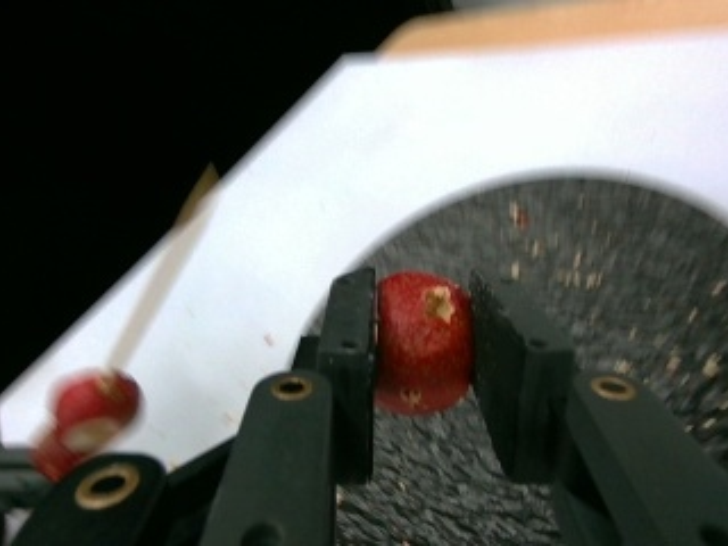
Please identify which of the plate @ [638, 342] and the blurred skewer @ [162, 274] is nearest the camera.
the plate
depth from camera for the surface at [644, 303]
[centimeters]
around 18.5 cm
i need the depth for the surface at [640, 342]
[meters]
around 0.178 m
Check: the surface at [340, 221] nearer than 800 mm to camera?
yes
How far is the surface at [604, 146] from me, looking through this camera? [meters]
around 0.265 m
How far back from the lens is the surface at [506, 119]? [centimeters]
around 33.0 cm
